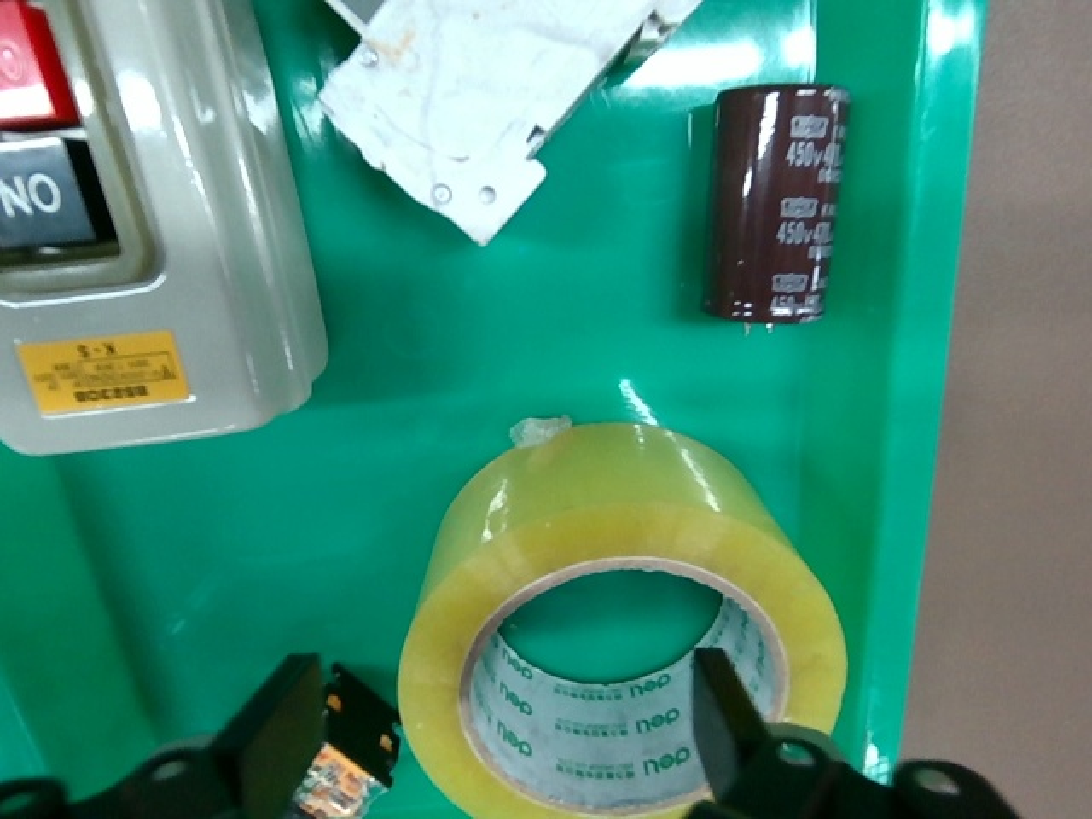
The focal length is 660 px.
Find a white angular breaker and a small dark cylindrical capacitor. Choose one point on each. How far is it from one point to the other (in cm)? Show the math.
White angular breaker: at (485, 96), depth: about 12.8 cm
Small dark cylindrical capacitor: at (777, 205), depth: about 14.5 cm
Offset in the image plane: about 6.5 cm
Depth offset = 14.5 - 12.8 = 1.7 cm
Total distance = sqrt(offset in the image plane^2 + depth offset^2) = sqrt(6.5^2 + 1.7^2) = 6.7 cm
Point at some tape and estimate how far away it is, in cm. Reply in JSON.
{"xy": [623, 642], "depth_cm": 21.4}
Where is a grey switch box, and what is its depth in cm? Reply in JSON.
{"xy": [147, 224], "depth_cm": 11.9}
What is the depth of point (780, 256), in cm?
14.8
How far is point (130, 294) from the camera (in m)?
0.122
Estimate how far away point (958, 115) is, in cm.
13.9
